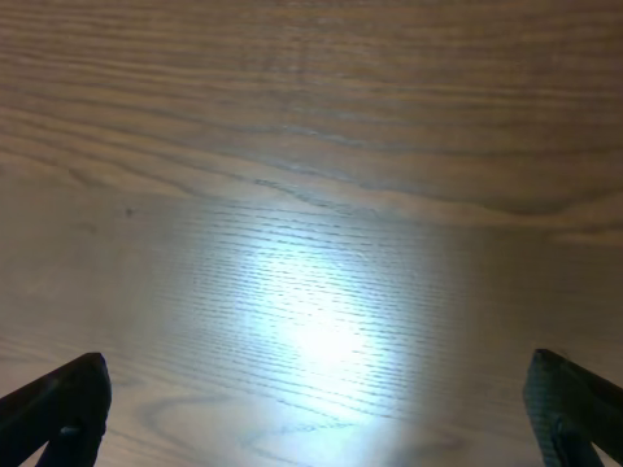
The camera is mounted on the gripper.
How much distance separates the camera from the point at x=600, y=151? approximately 24 centimetres
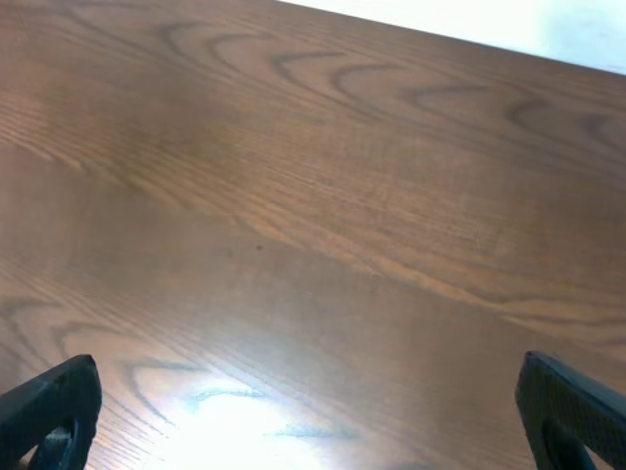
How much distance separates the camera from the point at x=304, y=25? approximately 62 centimetres
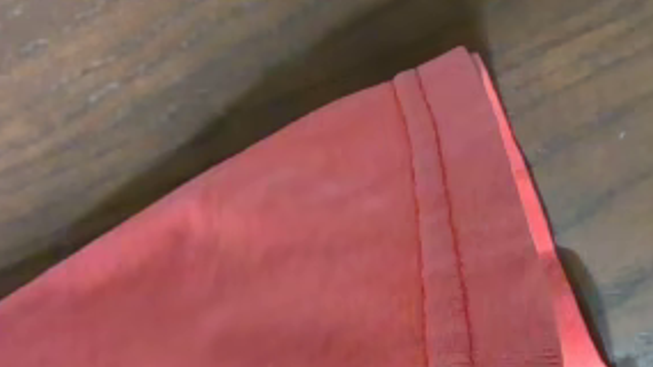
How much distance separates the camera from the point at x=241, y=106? approximately 21 centimetres
